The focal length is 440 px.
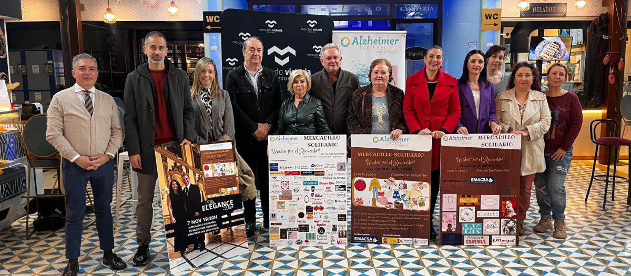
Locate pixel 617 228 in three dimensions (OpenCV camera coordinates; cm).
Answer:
(295, 89, 425)

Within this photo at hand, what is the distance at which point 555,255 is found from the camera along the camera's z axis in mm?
3551

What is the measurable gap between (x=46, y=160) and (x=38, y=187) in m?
0.71

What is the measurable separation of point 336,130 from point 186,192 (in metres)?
1.44

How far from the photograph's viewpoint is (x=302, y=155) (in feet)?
11.9

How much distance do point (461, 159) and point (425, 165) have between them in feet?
1.02

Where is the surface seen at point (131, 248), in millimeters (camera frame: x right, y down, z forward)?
(-1611, 970, 3809)

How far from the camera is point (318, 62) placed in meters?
5.65

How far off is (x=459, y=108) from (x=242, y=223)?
2.06 metres

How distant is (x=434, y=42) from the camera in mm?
8016

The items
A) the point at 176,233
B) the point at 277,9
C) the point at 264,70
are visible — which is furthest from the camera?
the point at 277,9

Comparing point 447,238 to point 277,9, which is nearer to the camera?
point 447,238

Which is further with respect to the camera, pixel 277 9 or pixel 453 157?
pixel 277 9

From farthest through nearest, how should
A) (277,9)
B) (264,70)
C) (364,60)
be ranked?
(277,9)
(364,60)
(264,70)

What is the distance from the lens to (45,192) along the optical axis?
18.0ft

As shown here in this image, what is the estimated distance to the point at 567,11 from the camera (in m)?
7.62

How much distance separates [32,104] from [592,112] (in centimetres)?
914

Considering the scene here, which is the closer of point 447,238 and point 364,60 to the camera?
point 447,238

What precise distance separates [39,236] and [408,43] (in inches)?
251

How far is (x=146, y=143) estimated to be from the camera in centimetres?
329

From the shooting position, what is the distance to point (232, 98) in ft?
12.9

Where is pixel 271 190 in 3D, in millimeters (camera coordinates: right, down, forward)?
(-377, 442, 3701)

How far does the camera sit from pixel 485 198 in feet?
12.1
